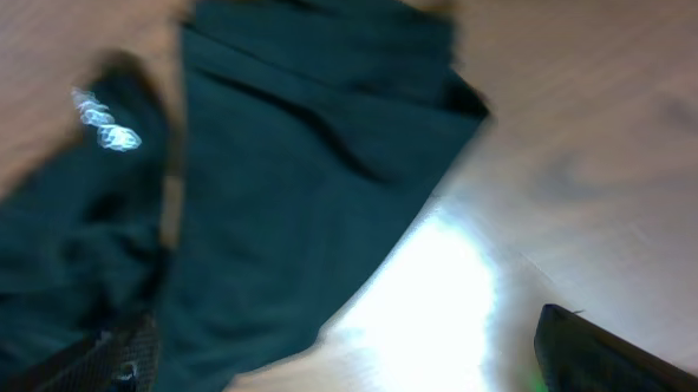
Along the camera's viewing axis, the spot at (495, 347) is 28.7 centimeters out.
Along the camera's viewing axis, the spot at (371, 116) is 24.9 centimeters out.
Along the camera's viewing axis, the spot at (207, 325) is 30.2 centimeters out.
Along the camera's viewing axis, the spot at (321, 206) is 27.0 centimeters out.
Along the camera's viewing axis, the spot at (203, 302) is 29.8 centimeters out.
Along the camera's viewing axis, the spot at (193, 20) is 24.6 centimeters out.
